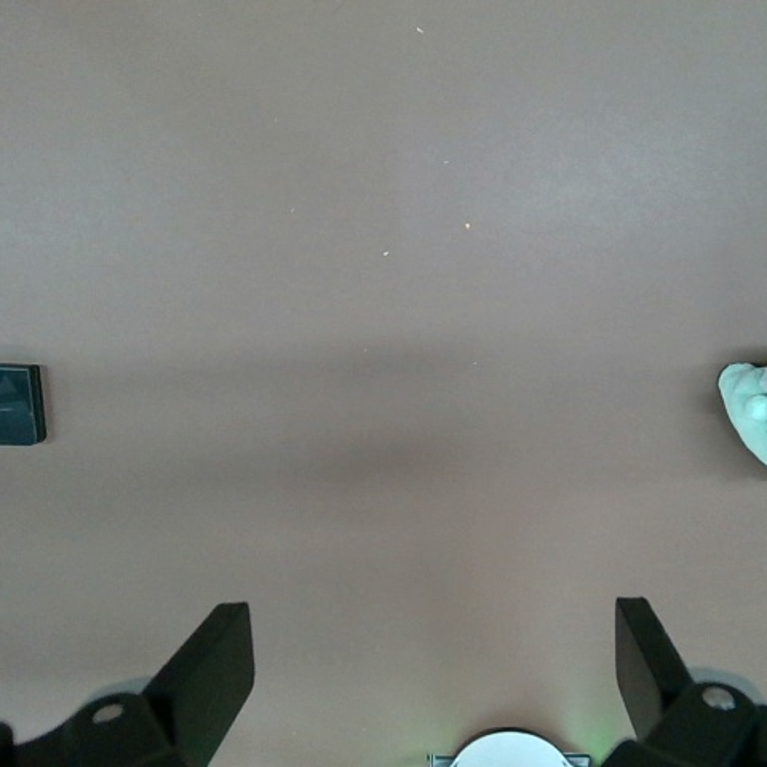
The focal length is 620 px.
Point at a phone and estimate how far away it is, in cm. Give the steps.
Location: (3, 403)
Edge pixels: (3, 365), (3, 445)
Size in the image = 445 − 365 = 80 px
Physical size ≈ 8.6 cm
Distance from the camera = focal length × physical size / size in the image = 620 × 8.6 / 80 = 66.7 cm
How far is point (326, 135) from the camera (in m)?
0.58
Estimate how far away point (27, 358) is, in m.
0.64
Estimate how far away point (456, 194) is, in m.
0.59
